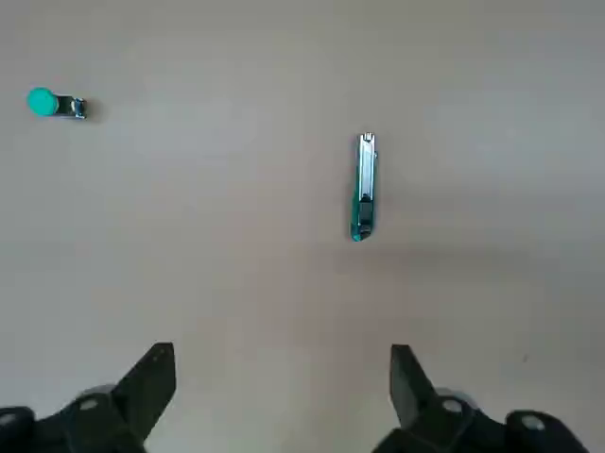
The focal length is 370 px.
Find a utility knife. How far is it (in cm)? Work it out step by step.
Position in the image: (366, 189)
Edge pixels: (360, 241), (369, 132)
Apparent size = √((369 - 360)² + (241 - 132)²) = 109 px
True size ≈ 17.3 cm
Depth = focal length · true size / apparent size = 370 · 17.3 / 109 = 58.7 cm
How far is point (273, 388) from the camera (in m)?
0.659
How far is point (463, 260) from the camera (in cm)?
61.1
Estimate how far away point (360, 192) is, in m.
0.580
